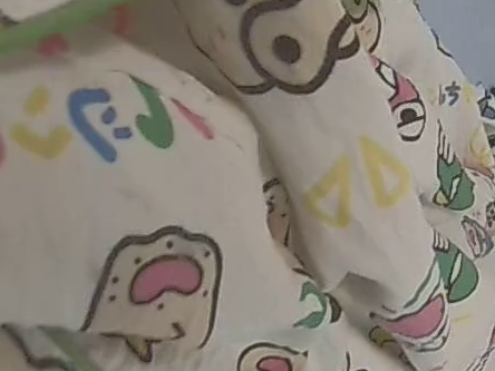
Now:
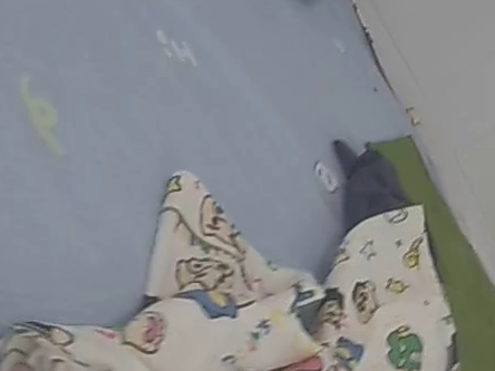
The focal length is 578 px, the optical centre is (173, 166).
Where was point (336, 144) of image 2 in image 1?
out of view
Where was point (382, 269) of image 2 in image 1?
out of view
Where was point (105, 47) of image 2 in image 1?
out of view
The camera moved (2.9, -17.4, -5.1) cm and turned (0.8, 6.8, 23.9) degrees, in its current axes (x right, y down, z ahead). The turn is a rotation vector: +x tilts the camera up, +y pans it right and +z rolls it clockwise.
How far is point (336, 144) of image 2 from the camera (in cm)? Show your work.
Same point in image 1: out of view, so can't triangulate
Estimated depth ≈ 68.4 cm
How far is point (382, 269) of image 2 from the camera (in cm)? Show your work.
Same point in image 1: out of view, so can't triangulate
Estimated depth ≈ 54.4 cm
